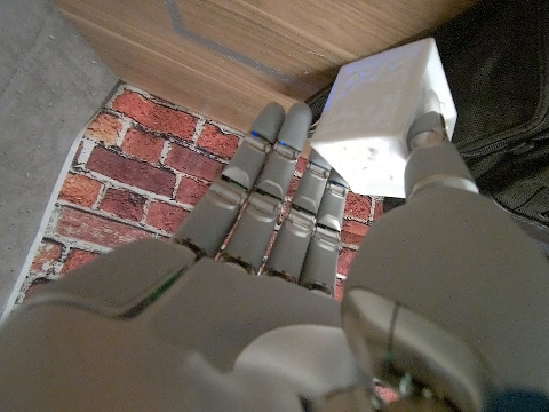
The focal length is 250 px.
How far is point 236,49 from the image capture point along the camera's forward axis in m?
0.374

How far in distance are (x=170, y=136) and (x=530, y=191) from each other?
2.162 ft

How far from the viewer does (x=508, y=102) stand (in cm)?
14.1

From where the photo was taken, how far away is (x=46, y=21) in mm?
463

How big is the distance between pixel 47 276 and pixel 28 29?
0.422 metres

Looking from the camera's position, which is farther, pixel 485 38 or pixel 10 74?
pixel 10 74

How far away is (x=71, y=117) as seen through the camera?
567mm

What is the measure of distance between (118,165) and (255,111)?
343mm

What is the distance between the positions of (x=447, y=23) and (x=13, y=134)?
632 millimetres

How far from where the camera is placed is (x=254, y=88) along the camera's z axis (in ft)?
1.460

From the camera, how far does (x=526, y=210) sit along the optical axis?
0.562 feet

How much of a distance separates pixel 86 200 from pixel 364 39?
623 millimetres

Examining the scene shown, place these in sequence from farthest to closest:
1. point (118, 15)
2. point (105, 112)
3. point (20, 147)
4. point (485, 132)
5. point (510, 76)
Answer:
point (105, 112) > point (20, 147) > point (118, 15) > point (485, 132) > point (510, 76)

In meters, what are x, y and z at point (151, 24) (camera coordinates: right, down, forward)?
(-0.172, -0.241, 0.405)

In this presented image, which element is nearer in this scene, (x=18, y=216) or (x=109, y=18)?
(x=109, y=18)

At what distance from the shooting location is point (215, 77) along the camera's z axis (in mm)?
462

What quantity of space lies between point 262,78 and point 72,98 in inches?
15.38

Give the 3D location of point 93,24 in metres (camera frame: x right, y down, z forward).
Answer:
(-0.287, -0.270, 0.468)

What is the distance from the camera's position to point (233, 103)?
0.521 metres

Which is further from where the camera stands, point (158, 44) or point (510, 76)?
point (158, 44)

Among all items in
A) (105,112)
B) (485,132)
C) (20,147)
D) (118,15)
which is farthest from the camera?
(105,112)

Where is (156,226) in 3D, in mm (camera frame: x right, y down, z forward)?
(-270, 44, 642)

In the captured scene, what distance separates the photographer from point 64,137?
57.1 centimetres
